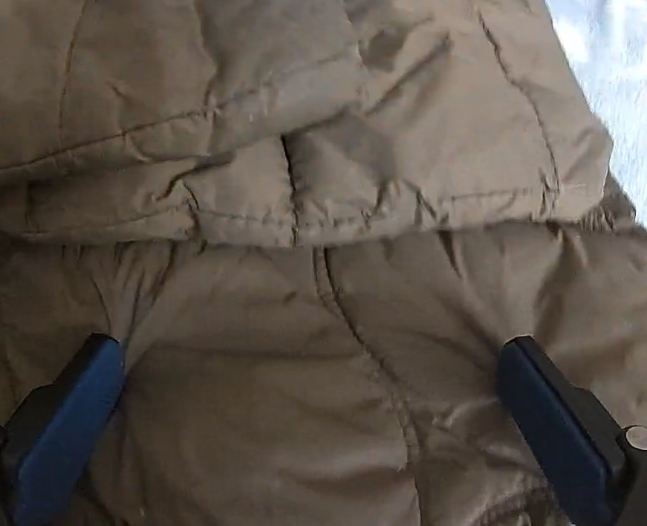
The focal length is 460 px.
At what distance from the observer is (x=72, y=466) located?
73 mm

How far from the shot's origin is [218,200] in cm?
10.8

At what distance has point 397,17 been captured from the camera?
0.124 meters

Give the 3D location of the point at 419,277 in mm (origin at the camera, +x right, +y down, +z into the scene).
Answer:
(24, 4, 114)

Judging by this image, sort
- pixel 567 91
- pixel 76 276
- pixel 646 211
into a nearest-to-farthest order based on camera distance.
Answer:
1. pixel 76 276
2. pixel 567 91
3. pixel 646 211

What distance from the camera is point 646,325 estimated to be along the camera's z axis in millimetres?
104

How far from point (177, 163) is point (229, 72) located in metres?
0.025

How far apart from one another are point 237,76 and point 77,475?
93 millimetres

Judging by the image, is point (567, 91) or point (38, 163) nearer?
point (38, 163)

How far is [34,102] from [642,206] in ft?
0.756

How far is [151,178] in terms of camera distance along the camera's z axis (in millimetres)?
103

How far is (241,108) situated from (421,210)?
0.051 meters

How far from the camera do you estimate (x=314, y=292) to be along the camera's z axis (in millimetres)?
112

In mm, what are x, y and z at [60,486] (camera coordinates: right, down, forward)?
(-48, 44, 68)

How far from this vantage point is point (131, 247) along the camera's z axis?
0.110m

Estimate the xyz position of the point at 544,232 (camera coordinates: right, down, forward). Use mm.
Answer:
(64, -8, 121)

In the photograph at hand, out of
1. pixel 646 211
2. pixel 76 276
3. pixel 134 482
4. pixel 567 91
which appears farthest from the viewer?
pixel 646 211

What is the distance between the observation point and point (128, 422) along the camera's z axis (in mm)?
89

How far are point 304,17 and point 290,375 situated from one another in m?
0.086

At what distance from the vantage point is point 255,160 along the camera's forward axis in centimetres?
10.7

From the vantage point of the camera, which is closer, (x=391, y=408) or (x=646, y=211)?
(x=391, y=408)

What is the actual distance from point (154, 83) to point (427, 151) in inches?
2.68

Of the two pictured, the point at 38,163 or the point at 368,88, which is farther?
the point at 368,88
